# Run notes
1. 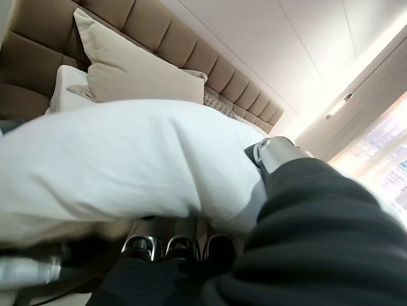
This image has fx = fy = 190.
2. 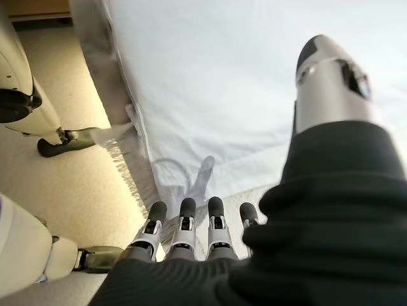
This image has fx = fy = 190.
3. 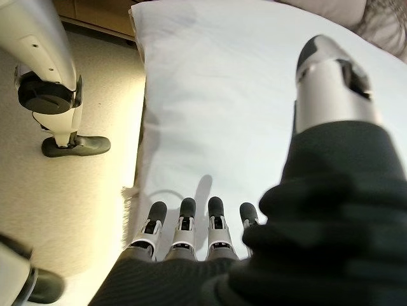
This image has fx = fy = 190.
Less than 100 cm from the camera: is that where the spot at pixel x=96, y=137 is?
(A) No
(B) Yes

(B) Yes

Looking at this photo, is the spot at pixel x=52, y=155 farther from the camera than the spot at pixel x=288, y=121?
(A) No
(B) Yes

(B) Yes

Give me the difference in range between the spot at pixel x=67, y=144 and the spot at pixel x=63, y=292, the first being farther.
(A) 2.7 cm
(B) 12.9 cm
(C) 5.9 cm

(B) 12.9 cm

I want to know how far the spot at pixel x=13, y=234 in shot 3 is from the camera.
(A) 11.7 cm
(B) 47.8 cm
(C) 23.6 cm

(B) 47.8 cm

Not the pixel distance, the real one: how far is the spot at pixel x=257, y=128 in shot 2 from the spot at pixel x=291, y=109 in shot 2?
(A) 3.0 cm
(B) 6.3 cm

(B) 6.3 cm

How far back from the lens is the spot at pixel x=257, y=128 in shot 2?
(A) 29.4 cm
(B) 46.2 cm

(A) 29.4 cm

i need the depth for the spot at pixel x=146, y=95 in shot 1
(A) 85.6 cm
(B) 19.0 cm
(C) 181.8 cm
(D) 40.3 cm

(A) 85.6 cm

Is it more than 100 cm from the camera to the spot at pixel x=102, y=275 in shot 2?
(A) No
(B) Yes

(A) No

